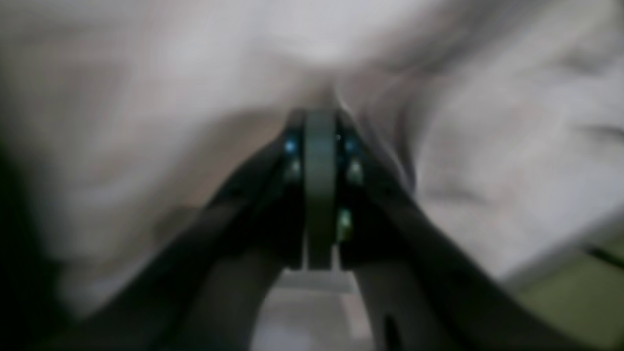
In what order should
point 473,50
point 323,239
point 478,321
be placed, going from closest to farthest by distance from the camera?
point 478,321 → point 323,239 → point 473,50

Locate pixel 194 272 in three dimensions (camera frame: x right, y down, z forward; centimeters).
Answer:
(-1.9, 1.6, 6.3)

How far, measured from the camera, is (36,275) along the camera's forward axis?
0.132 meters

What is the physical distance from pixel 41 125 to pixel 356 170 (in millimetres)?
105

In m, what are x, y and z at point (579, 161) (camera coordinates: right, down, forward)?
(0.117, -0.006, 0.162)

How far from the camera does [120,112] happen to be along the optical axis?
125mm

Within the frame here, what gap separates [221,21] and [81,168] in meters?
0.068

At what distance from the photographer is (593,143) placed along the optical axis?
0.161m

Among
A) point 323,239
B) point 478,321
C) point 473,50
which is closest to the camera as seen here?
point 478,321

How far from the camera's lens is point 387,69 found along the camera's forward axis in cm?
13.8

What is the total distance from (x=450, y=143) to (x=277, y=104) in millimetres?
71

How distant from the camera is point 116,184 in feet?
0.426

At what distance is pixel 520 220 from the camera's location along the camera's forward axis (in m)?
0.164

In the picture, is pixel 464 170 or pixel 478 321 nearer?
pixel 478 321

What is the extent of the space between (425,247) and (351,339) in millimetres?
101

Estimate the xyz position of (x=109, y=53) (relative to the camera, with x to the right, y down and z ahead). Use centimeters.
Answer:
(-6.6, -4.0, 12.1)

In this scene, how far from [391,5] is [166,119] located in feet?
0.291

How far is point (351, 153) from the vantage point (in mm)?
96

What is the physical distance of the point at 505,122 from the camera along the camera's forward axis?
0.152 metres

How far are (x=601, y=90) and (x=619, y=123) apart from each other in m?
0.018

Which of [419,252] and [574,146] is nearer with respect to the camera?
[419,252]

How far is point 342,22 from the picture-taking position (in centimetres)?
13.0
